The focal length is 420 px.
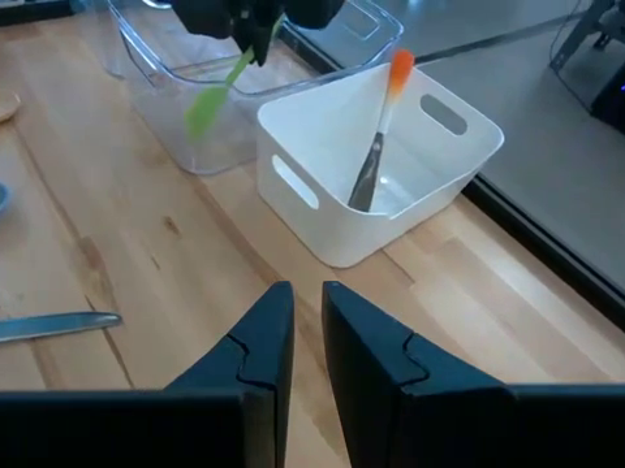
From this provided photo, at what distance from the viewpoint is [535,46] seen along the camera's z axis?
2908mm

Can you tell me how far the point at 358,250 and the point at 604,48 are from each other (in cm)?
337.9

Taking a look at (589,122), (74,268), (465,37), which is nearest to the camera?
(74,268)

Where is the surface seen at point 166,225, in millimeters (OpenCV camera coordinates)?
(-124, -7, 349)

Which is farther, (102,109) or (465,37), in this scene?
(465,37)

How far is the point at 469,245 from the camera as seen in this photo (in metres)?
0.41

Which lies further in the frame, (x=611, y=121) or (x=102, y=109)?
(x=611, y=121)

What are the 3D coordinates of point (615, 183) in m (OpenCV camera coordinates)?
(1.396, -0.233, 2.075)

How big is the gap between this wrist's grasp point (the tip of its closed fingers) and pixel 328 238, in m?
0.22

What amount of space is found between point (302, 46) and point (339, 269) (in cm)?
34.1

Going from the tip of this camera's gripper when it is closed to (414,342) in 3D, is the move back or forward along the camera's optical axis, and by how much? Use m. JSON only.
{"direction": "back", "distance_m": 0.035}

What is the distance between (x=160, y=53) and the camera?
0.50 metres

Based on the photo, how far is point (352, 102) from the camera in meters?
0.41

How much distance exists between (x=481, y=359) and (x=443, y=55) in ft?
8.57

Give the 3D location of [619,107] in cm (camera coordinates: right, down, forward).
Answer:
(161.5, -67.2, 236.8)

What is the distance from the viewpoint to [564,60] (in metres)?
2.76

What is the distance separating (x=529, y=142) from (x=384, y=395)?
2.37 metres

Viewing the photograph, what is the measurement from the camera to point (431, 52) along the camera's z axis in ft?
8.45

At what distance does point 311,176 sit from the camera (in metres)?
0.31

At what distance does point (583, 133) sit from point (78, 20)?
249.5 centimetres

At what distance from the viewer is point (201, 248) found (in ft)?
1.12

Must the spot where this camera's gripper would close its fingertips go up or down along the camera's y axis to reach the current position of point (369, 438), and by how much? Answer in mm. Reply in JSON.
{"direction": "down", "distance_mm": 19}

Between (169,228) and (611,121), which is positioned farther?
(611,121)

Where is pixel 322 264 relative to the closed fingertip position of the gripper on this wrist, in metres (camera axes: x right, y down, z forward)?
(0.007, 0.008, 0.250)

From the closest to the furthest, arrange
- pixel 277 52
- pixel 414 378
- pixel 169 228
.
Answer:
pixel 414 378
pixel 169 228
pixel 277 52

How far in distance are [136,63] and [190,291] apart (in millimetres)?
212

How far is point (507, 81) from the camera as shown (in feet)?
8.26
